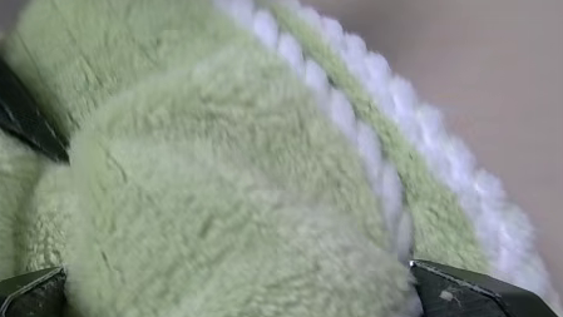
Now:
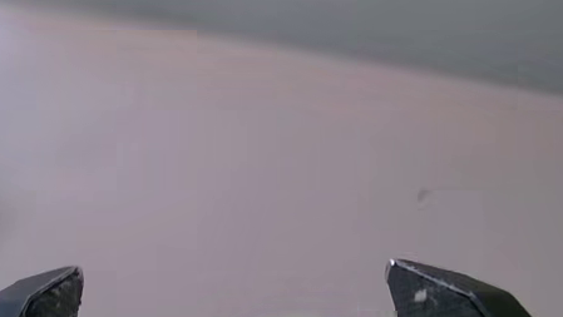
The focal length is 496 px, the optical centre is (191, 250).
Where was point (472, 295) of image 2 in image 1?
on the gripper
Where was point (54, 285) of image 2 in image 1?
on the gripper
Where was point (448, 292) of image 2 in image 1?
on the gripper
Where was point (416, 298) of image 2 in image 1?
on the gripper
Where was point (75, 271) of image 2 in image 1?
on the gripper
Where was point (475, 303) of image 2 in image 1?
on the gripper
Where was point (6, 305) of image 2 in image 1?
on the gripper
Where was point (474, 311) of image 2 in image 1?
on the gripper
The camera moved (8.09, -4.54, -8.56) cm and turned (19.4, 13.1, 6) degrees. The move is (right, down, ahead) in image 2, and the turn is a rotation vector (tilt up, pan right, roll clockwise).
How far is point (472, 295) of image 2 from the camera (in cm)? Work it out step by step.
Match in image 1: it moves with the camera, so can't triangulate
Depth by eye ≈ 7.4 cm
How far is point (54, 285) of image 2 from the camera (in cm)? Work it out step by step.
Match in image 1: it moves with the camera, so can't triangulate
Depth by eye ≈ 8.8 cm
